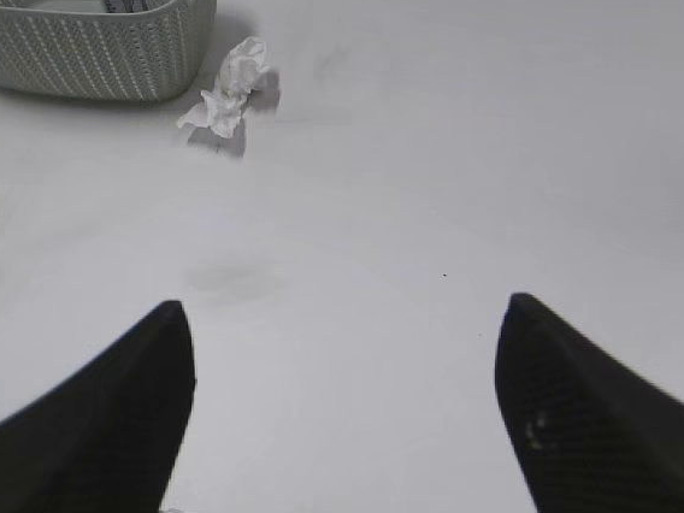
Pixel (493, 88) and pixel (472, 241) differ in depth, and the closer of them is pixel (472, 241).
The distance from pixel (493, 88) to the basket at (99, 46) is 0.298 meters.
The distance from the camera to the crumpled tissue at (226, 99) is 0.447 meters.
The basket at (99, 46) is at a depth of 0.399 meters.
Of the pair pixel (450, 512) and pixel (158, 124), the one farther out is pixel (158, 124).
